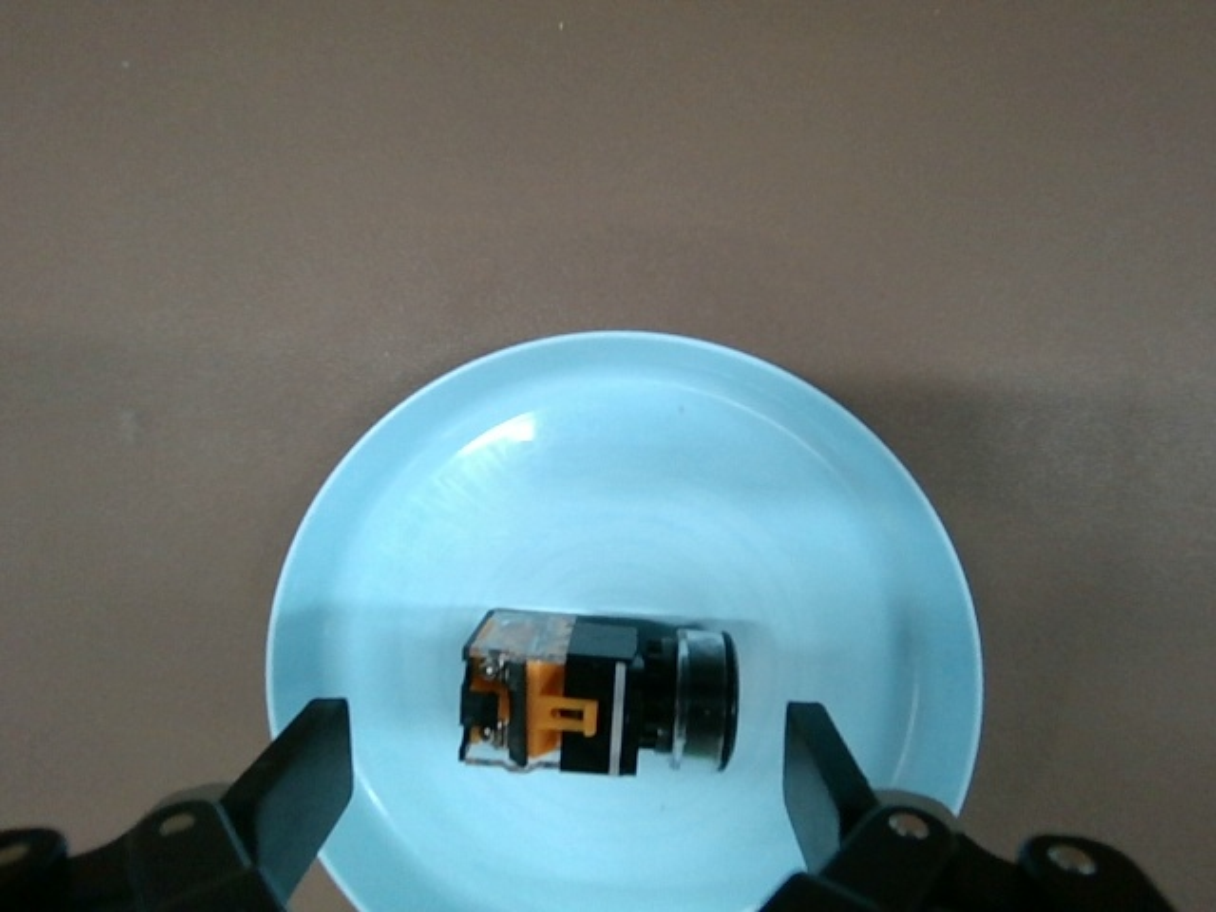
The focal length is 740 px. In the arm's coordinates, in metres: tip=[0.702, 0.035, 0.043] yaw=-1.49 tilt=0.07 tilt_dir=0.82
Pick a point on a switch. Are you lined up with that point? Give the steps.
Switch: at (593, 696)
Going straight down, the gripper lands at: (573, 723)
Offset right in the picture ≈ 0.005 m
Offset up in the picture ≈ 0.007 m
Picture right, in the arm's axes = (cos(yaw), sin(yaw)) = (cos(-1.49), sin(-1.49)) = (0.081, -0.997)
Picture up, in the arm's axes = (-sin(yaw), cos(yaw)) = (0.997, 0.081)
Move = offset right * picture right + offset up * picture up = 0.005 * (0.081, -0.997) + 0.007 * (0.997, 0.081) = (0.007, -0.004) m
Goal = tip + move = (0.702, 0.035) + (0.007, -0.004) = (0.709, 0.031) m
Distance to move = sqrt(0.007^2 + (-0.004)^2) = 0.008 m
Lined up (within 0.02 m)? 0.008 < 0.02, so yes
